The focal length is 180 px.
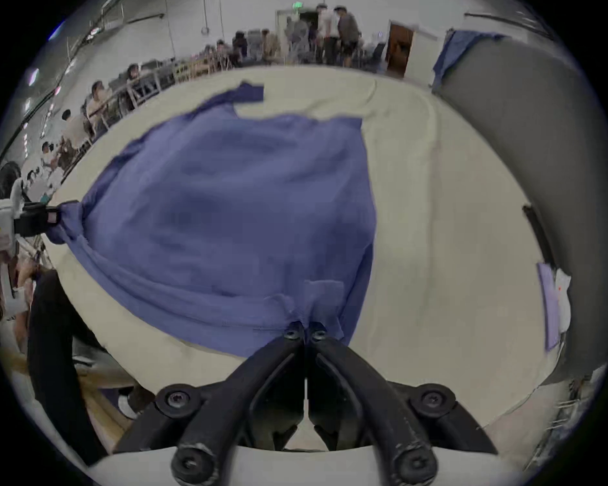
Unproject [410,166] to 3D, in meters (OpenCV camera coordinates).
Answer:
(0.166, -0.120, 0.240)

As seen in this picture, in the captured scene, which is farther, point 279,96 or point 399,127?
point 279,96

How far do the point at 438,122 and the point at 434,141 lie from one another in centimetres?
19.5

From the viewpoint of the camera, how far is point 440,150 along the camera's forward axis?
0.880 ft

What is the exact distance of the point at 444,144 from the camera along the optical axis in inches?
11.29

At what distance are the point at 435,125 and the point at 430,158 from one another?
9.23 inches

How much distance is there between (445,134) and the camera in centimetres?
32.1

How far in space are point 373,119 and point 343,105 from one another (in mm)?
87

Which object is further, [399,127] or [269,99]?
[269,99]

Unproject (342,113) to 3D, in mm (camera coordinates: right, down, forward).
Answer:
(79, -272, 319)

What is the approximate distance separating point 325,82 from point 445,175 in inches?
21.19

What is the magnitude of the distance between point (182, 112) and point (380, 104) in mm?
576

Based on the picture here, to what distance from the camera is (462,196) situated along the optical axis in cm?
21.5

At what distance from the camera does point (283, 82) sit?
0.484 metres

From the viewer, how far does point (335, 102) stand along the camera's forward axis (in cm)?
35.9

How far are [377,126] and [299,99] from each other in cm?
21.1

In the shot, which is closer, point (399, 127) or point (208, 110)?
point (399, 127)

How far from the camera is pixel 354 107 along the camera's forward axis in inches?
13.60

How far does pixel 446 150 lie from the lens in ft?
0.893

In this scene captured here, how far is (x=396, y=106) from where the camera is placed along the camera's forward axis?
38.4cm

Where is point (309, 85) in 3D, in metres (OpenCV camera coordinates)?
(0.018, -0.514, 0.455)
